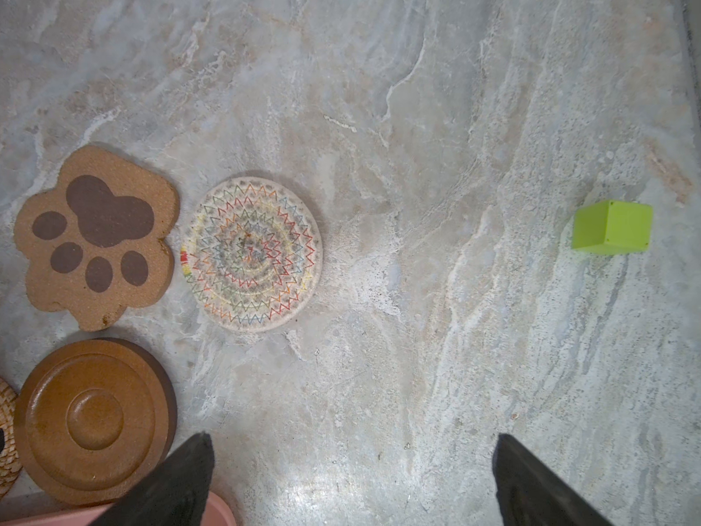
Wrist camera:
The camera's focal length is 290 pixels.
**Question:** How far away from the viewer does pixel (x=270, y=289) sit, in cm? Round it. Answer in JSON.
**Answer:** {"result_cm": 22}

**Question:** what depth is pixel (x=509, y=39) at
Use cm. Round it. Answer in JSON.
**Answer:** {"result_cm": 25}

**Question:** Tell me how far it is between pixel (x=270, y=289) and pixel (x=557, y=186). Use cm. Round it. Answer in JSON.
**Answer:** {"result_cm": 24}

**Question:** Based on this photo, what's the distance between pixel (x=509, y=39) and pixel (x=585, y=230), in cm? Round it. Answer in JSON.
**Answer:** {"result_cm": 16}

